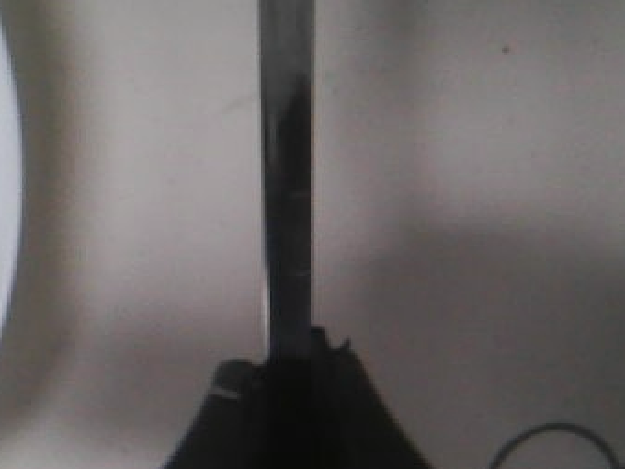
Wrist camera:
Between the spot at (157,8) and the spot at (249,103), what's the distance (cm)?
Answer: ~2.5 cm
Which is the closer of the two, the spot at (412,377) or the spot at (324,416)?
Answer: The spot at (324,416)
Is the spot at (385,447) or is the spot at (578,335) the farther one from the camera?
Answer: The spot at (578,335)
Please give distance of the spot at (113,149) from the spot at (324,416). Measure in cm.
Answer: ~8.6 cm
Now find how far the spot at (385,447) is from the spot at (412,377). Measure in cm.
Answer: ~8.0 cm
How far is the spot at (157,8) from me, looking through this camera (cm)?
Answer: ~16.5 cm
